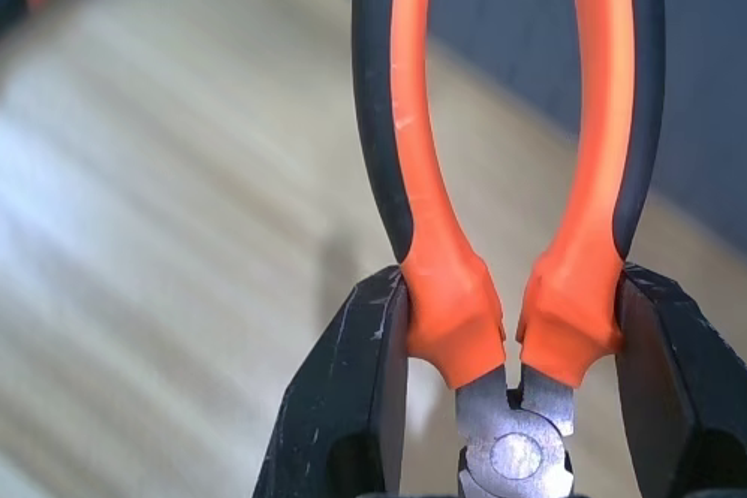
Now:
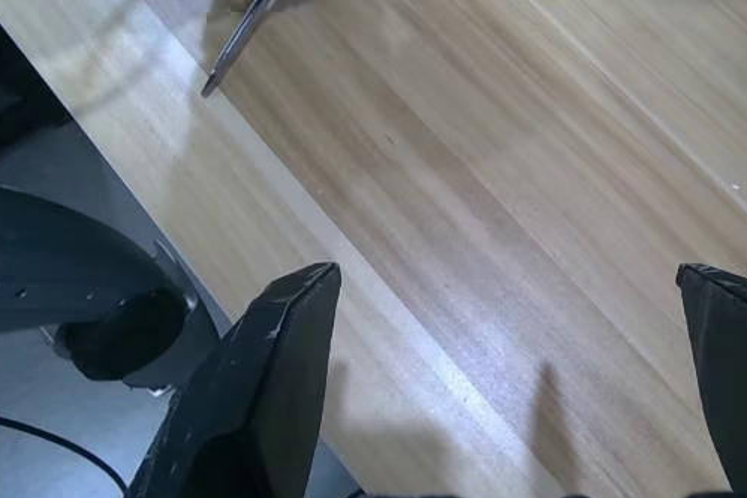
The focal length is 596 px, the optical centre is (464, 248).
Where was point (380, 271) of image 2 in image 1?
[43, 488]
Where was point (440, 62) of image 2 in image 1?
[124, 208]
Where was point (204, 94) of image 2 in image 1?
out of view
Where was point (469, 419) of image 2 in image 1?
out of view
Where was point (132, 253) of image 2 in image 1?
out of view
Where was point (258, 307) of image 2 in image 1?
on the gripper
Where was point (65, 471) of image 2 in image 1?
out of view
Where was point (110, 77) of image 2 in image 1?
out of view
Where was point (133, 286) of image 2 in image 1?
out of view
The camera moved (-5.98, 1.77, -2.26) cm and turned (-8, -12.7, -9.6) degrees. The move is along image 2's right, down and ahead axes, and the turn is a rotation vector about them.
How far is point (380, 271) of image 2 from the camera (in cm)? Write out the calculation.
In image 1: (43, 488)
Lens distortion: small
With the camera's turn undone = (43, 488) rotated by (8, 12.7, 9.6) degrees = (205, 323)
Parallax in x = 205 - 380 = -175 px
Pixels from centre = 205 - 464 = -259 px
Depth = (focal length * move right - pixels from centre * move ahead) / parallax = (596 * (-5.98) - (-259) * (-2.26)) / (-175) = (-3564.08 - 585.34) / (-175) = -4149.42 / (-175) = 23.7 cm
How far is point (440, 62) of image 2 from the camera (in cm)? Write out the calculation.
In image 1: (124, 208)
Lens distortion: small
With the camera's turn undone = (124, 208) rotated by (8, 12.7, 9.6) degrees = (292, 88)
Parallax in x = 292 - 440 = -148 px
Pixels from centre = 292 - 464 = -172 px
Depth = (focal length * move right - pixels from centre * move ahead) / parallax = (596 * (-5.98) - (-172) * (-2.26)) / (-148) = (-3564.08 - 388.72) / (-148) = -3952.8 / (-148) = 26.7 cm
